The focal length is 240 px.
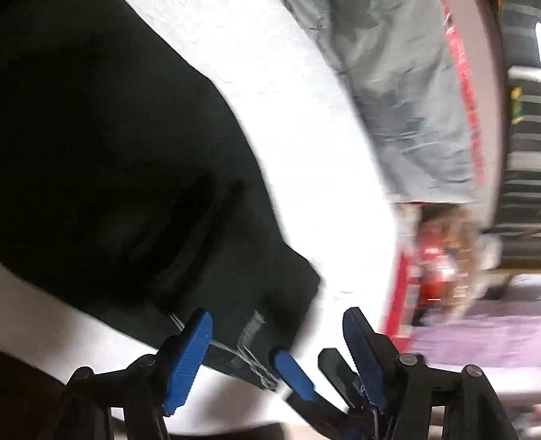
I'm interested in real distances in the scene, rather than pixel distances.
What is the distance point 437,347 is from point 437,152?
6.664 ft

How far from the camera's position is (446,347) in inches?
58.97

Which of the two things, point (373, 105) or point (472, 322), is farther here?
point (472, 322)

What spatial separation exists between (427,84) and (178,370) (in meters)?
0.455

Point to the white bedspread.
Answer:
(312, 168)

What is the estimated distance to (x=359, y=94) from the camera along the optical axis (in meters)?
0.389

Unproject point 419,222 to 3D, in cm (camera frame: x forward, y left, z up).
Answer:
(101.7, -70.4, 0.6)

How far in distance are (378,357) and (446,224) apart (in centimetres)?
118.0

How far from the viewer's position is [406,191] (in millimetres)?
529

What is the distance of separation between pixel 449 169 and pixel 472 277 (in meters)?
0.960

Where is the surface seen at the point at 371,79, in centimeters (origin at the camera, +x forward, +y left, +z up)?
(35.0, -16.9, 24.8)

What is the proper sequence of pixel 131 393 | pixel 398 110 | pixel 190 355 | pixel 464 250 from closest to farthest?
pixel 131 393 → pixel 190 355 → pixel 398 110 → pixel 464 250

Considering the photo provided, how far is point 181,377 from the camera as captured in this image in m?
0.070

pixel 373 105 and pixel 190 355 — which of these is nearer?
pixel 190 355

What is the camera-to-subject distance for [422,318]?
42.37 inches

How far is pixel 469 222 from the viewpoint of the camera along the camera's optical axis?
3.267ft

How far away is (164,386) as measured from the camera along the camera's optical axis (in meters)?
0.059

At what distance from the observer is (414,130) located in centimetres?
38.1
